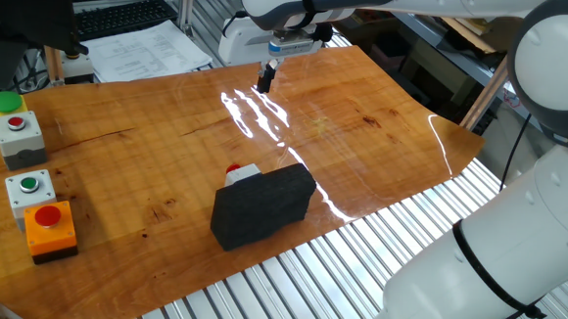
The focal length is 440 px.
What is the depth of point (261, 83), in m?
0.855
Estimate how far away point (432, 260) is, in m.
0.505
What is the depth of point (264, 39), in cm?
76.5
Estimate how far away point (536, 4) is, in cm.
39.5
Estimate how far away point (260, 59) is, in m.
0.788
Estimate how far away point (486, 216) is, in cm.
47.5
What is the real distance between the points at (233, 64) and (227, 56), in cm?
2.1
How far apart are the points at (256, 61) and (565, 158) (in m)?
0.527
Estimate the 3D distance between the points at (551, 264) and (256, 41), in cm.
54.2
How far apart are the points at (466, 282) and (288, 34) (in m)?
0.486
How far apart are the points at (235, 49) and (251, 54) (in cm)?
3.6
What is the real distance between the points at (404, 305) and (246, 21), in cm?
49.3
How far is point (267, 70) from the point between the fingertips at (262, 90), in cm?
5.7
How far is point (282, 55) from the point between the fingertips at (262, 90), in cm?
9.8
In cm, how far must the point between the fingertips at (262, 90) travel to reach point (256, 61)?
10.2
